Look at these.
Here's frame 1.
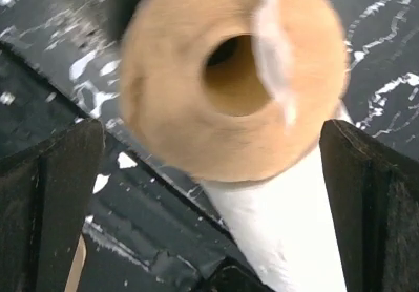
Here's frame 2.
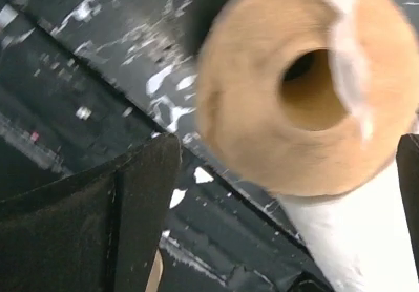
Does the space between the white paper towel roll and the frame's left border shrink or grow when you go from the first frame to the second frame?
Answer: grow
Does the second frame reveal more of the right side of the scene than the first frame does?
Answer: no
